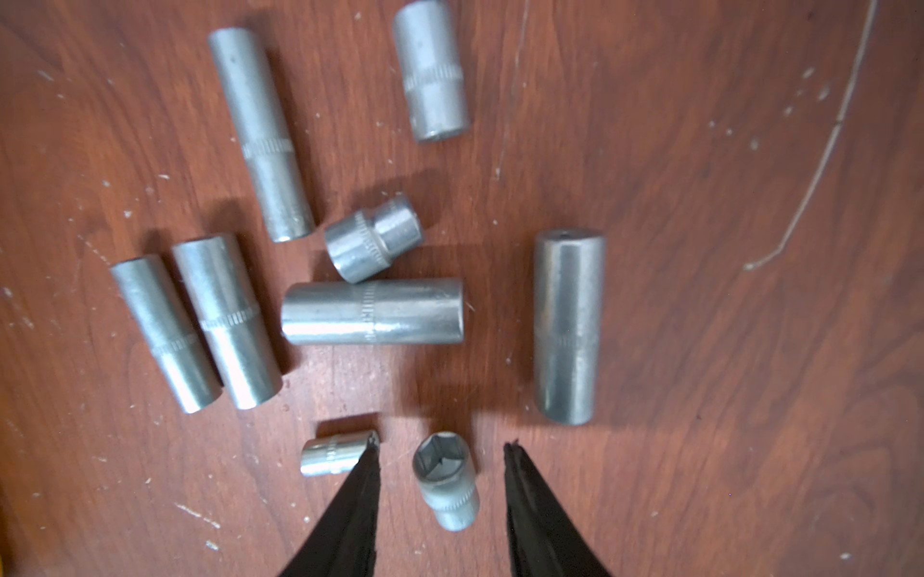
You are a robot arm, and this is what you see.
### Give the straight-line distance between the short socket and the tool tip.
0.2 in

